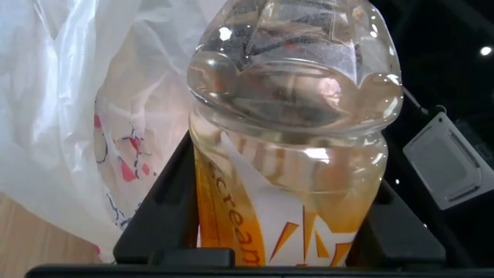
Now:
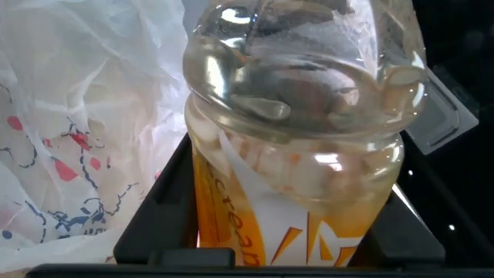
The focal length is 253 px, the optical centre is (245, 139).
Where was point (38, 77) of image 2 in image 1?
[116, 83]
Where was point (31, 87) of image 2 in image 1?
[109, 91]
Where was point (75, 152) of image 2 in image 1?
[132, 156]
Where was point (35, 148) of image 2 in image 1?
[107, 146]
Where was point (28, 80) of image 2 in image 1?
[108, 85]
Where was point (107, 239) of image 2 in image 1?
hidden
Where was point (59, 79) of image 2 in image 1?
[130, 87]
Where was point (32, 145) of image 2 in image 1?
[106, 143]
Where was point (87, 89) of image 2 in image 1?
[149, 99]
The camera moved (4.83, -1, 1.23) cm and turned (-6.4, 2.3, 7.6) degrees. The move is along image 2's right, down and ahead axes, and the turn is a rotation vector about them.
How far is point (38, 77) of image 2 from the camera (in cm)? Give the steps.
Same point in image 1: (116, 83)
Lens distortion: small
Corrected for the turn = (116, 83) rotated by (6.4, -2.3, -7.6) degrees = (90, 70)
Disparity in x = 90 - 38 = 52 px
Pixels from centre = 90 - 245 = -155 px
Depth = (focal length * move right - pixels from centre * move ahead) / disparity = (253 * 4.83 - (-155) * 1.23) / 52 = (1221.99 - (-190.65)) / 52 = 1412.64 / 52 = 27.2 cm
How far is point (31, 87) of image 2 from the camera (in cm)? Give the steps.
Same point in image 1: (109, 91)
Lens distortion: small
Corrected for the turn = (109, 91) rotated by (6.4, -2.3, -7.6) degrees = (85, 80)
Disparity in x = 85 - 31 = 54 px
Pixels from centre = 85 - 245 = -160 px
Depth = (focal length * move right - pixels from centre * move ahead) / disparity = (253 * 4.83 - (-160) * 1.23) / 54 = (1221.99 - (-196.8)) / 54 = 1418.79 / 54 = 26.3 cm
